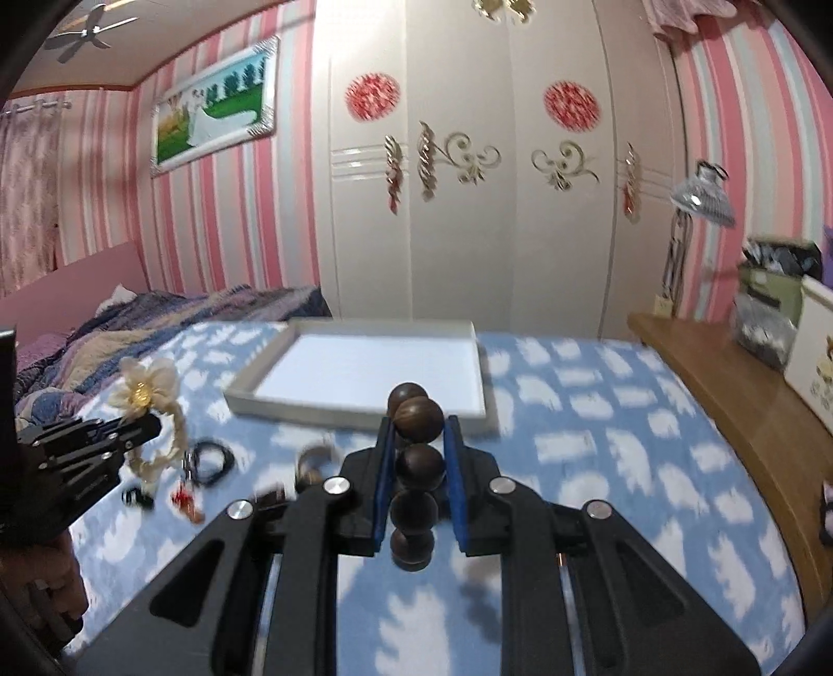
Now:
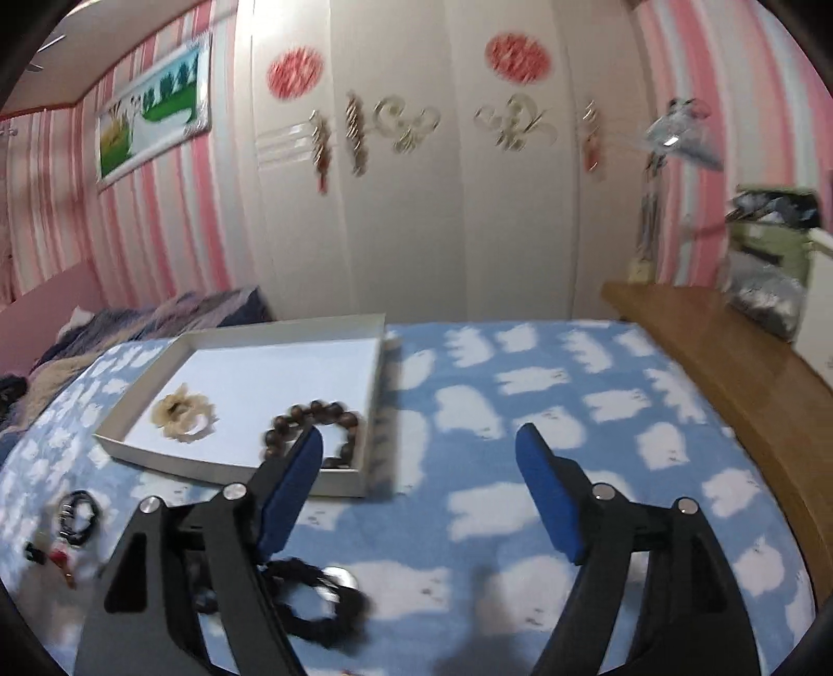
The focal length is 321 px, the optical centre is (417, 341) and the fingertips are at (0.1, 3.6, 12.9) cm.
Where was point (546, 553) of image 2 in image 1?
[593, 472]
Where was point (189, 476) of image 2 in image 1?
[333, 424]
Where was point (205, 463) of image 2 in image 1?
[352, 413]
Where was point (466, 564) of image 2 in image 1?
[548, 474]
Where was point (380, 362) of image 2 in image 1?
[478, 357]
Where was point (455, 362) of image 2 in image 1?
[526, 362]
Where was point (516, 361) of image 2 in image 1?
[567, 365]
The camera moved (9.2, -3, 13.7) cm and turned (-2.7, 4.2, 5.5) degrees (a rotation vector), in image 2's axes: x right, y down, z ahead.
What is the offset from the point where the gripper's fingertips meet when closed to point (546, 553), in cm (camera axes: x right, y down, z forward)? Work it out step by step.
Same point in image 1: (593, 472)
Lens distortion: too large to triangulate
Estimated depth ≈ 15.9 cm
Right of the camera ≈ 8.2 cm
Down from the camera ≈ 13.5 cm
From the fingertips = (right, down, depth) - fingertips = (8.2, 13.5, 15.9) - (0.1, 3.6, 12.9) = (8.1, 9.9, 3.0) cm
Between the fingers? no
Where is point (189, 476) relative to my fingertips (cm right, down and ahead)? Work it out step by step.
Same point in image 1: (333, 424)
Lens distortion: too large to triangulate
Estimated depth ≈ 20.9 cm
Right of the camera ≈ -19.9 cm
Down from the camera ≈ 11.8 cm
From the fingertips = (right, down, depth) - fingertips = (-19.9, 11.8, 20.9) - (0.1, 3.6, 12.9) = (-20.0, 8.2, 8.0) cm
Between the fingers? no
